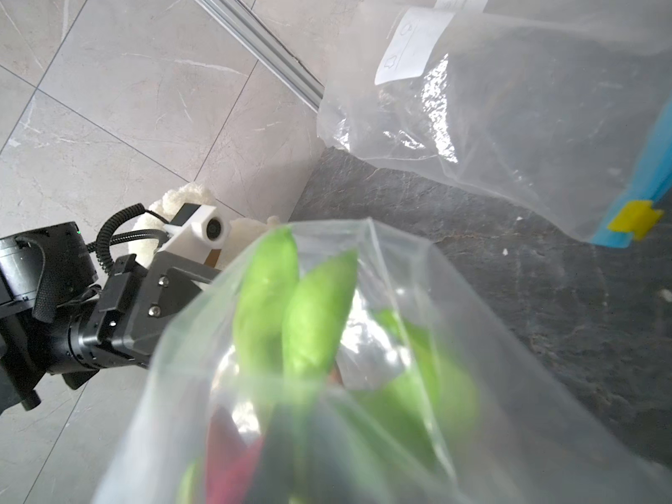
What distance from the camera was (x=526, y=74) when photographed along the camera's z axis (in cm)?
16.5

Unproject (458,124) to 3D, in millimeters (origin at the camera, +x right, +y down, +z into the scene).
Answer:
(77, -77, 193)

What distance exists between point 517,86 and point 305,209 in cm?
35.9

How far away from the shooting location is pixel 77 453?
0.47 m

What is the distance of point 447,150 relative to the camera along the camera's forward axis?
206 millimetres

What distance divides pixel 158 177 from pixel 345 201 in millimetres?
352

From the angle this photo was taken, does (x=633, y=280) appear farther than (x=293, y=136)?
No

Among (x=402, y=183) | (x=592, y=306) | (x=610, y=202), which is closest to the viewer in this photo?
(x=610, y=202)

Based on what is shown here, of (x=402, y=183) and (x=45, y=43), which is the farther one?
(x=45, y=43)

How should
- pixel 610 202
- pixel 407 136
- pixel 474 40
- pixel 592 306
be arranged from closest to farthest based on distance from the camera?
pixel 610 202, pixel 592 306, pixel 474 40, pixel 407 136

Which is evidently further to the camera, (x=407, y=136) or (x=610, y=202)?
(x=407, y=136)

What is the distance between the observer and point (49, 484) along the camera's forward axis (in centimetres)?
45.7

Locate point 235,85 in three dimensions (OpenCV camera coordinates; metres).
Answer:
(-0.196, -0.302, 0.528)

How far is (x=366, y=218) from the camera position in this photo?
342mm

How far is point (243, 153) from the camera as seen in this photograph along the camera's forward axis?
0.56 m

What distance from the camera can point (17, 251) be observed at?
6.95 inches

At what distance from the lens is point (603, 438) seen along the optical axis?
0.454 ft

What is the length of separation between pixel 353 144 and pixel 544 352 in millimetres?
232

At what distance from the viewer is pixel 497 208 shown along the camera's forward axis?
22.4cm

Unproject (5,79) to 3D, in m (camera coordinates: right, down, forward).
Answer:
(-0.488, -0.238, 0.364)

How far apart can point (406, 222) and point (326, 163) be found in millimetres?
263

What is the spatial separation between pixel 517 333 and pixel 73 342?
11.43 inches
